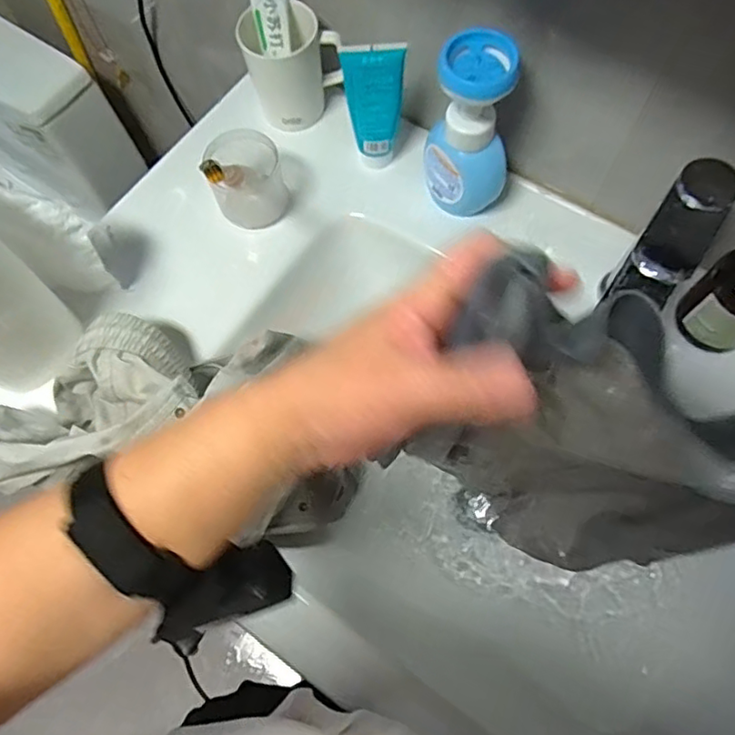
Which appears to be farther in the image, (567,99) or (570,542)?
(567,99)

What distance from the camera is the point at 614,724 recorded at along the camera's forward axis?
517mm

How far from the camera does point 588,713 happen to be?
1.741 feet

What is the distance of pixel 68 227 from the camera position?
19.78 inches

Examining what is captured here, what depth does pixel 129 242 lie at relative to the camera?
62.5 centimetres

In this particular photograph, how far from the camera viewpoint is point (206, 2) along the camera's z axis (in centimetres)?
93.9

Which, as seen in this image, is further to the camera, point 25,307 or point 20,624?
point 25,307

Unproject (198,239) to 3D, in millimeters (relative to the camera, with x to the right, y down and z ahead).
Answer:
(-179, -135, 617)

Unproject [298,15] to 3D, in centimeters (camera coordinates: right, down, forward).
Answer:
(-7.1, -36.5, 60.4)

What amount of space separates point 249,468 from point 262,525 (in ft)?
0.756

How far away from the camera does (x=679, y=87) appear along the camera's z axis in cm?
50.6

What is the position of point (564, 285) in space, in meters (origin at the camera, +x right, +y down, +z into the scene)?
(0.102, -0.043, 0.303)

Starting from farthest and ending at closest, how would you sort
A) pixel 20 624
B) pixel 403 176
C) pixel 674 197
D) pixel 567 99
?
pixel 403 176 > pixel 567 99 > pixel 674 197 > pixel 20 624

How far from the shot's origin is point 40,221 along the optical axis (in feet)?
1.584

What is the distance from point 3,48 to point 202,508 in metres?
1.074

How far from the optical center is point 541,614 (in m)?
0.577

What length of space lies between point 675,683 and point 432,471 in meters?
0.284

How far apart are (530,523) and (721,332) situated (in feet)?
0.789

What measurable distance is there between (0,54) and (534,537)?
3.673 feet

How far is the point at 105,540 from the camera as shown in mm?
254

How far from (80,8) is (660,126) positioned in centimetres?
82.8

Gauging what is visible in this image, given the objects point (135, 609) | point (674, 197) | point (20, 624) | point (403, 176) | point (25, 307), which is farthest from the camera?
point (403, 176)

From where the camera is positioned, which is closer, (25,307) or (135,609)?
(135,609)
